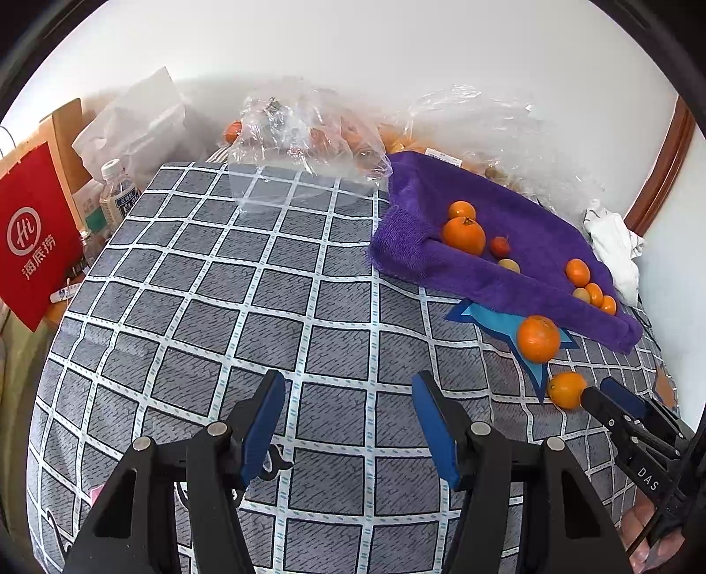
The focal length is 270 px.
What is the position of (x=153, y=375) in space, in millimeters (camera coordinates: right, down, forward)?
(-112, 40, 123)

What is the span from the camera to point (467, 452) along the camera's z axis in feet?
0.217

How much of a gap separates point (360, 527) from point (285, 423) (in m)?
0.069

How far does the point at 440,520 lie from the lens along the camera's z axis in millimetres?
106

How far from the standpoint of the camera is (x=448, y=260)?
18.8 cm

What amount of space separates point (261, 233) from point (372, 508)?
211mm

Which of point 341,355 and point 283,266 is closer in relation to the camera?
point 341,355

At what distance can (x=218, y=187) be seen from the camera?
0.236 metres

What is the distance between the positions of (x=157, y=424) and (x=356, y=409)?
11.2 centimetres

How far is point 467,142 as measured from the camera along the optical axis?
0.359m

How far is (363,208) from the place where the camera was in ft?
0.840

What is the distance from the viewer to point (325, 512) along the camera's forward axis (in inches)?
4.11

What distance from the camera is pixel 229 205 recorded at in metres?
0.227

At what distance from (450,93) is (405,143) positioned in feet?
0.396

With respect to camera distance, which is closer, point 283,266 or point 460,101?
point 283,266

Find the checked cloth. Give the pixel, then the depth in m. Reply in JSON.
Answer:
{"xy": [221, 309], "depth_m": 0.164}

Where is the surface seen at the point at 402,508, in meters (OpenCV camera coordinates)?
(0.028, 0.104, 0.110)

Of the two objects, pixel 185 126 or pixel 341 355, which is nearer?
pixel 341 355

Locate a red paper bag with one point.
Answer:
(31, 239)
